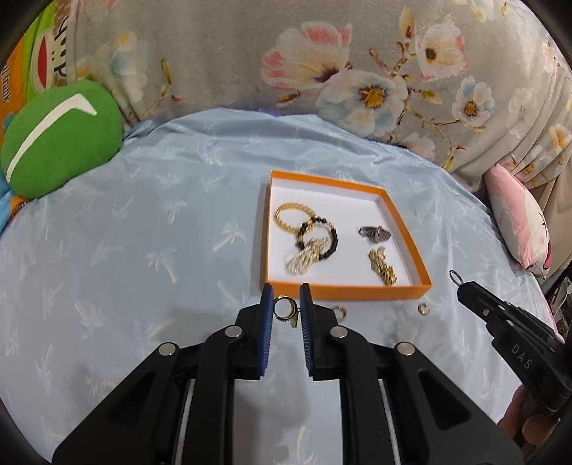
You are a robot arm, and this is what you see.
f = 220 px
<question>Would you say the spot at (379, 202) or the spot at (321, 240) is farther from the camera? Reply in plain English.</question>
<answer>The spot at (379, 202) is farther.</answer>
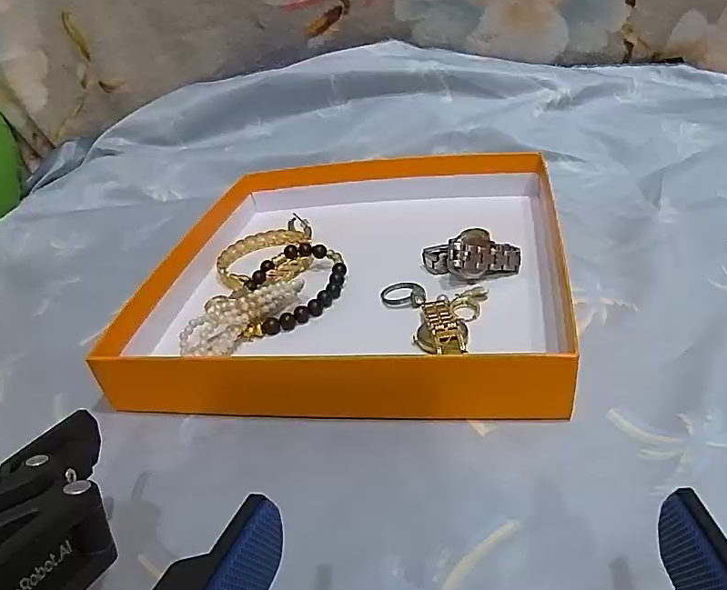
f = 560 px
<question>Would you say the spot at (478, 349) or the spot at (681, 426) is farther from the camera? Reply in plain English.</question>
<answer>The spot at (478, 349) is farther.</answer>
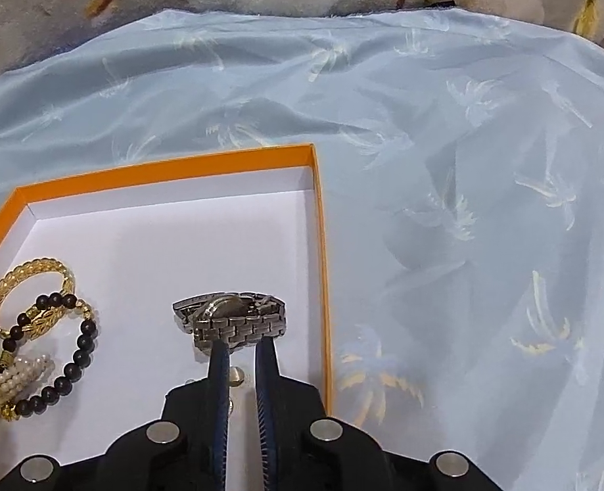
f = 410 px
<question>Would you say the spot at (294, 18) or the spot at (46, 338) is farther from the camera? Reply in plain English.</question>
<answer>The spot at (294, 18) is farther.</answer>
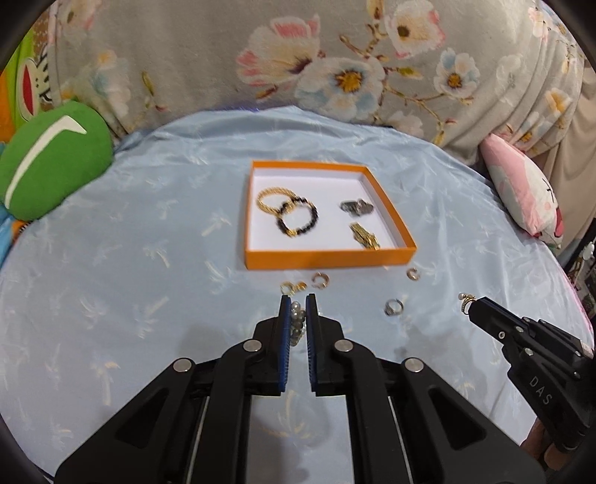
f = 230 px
<question>Would you say the spot at (163, 280) or the spot at (288, 53) is farther from the camera? Reply in plain English.</question>
<answer>The spot at (288, 53) is farther.</answer>
